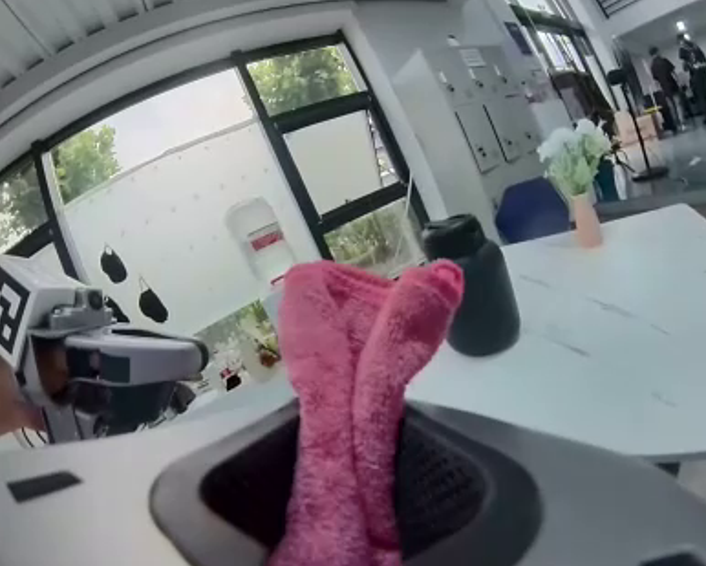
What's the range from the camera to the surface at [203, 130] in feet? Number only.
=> 5.6
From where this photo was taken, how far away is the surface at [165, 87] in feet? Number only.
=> 5.1
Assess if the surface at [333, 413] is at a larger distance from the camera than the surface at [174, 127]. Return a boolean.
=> False
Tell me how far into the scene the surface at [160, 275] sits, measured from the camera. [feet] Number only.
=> 5.6
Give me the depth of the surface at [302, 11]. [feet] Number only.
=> 5.0
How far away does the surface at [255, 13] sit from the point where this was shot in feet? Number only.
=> 4.6
